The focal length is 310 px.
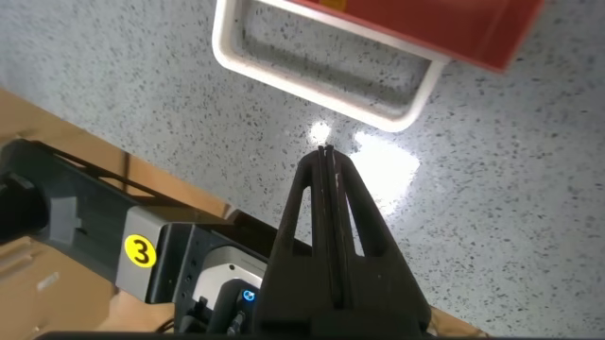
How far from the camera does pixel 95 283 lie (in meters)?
1.523

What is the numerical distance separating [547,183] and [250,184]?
234 millimetres

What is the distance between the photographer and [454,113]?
0.214 m

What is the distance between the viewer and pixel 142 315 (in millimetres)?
1645

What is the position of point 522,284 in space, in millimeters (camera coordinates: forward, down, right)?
(242, 89, 177)

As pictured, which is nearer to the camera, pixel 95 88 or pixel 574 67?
pixel 574 67

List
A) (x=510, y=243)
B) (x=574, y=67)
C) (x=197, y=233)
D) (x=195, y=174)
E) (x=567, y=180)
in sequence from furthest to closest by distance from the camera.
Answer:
(x=197, y=233) → (x=195, y=174) → (x=510, y=243) → (x=567, y=180) → (x=574, y=67)

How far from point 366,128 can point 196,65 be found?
0.509 ft

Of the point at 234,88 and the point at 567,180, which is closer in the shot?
the point at 567,180

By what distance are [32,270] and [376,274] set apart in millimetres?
1587

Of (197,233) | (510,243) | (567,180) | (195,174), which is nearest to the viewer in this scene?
(567,180)

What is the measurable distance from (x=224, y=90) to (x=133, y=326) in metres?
1.918

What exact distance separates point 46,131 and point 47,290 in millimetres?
745

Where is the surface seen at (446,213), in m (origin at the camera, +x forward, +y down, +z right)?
(0.241, 0.032, 0.115)

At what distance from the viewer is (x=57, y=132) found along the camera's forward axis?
101.2 cm

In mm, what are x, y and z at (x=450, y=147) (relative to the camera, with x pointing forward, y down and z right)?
(223, -19, 109)

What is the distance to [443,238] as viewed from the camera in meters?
0.249

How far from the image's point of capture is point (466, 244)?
24.5 cm

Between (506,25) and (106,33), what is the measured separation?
31.9 cm

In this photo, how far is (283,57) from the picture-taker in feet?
0.781

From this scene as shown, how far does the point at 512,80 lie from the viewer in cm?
19.7

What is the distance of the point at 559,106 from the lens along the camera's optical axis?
0.194 metres

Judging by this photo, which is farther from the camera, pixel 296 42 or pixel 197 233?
pixel 197 233
